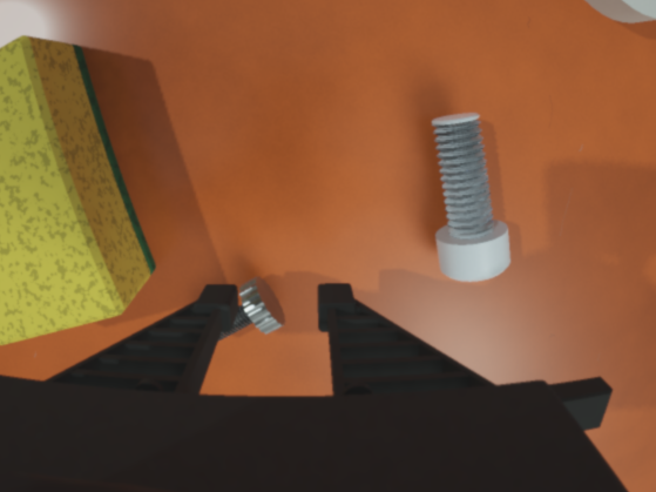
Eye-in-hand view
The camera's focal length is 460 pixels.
Query: Looking at this frame, should the TCP go left to align with the bolt at (467, 204)?
Result: no
Query: gripper to the point at (191, 297): go left or go right? Tell me briefly.
Result: It's left for the point at (191, 297).
Query: Which one are the fingertips closer to: the bolt at (257, 308) or the point at (217, 233)? Tell me briefly.
Result: The closer one is the bolt at (257, 308).
Query: to reach the sponge the gripper should move how much each direction in its frame
Answer in cm. Tell me briefly.
Result: I'd say 6.9cm left, 3.5cm up and 1.1cm back.
Query: remaining TCP advance to the bolt at (467, 204)? Answer in cm. Tell me briefly.
Result: 1.3cm more.
Query: Euclidean distance, fingertips → the point at (426, 184)? Answer in cm. Tell me briefly.
Result: About 6.5cm straight-line.
